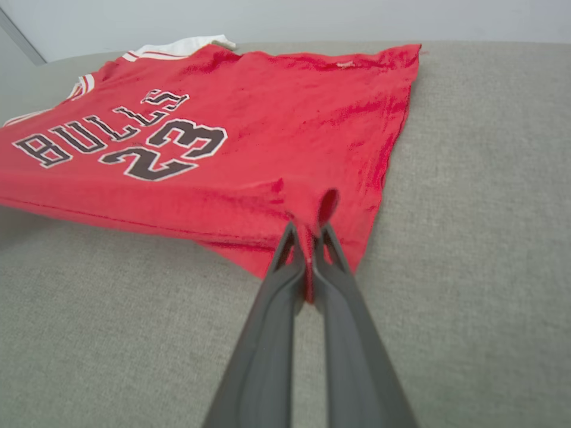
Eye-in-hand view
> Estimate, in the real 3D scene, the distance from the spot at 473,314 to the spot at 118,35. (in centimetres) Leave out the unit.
90.1
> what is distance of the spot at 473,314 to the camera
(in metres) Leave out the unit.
0.148
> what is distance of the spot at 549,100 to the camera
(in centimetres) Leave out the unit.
22.6
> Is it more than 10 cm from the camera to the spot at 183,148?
yep
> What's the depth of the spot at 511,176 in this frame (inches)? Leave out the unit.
7.4
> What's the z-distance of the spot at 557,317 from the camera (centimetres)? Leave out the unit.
13.8
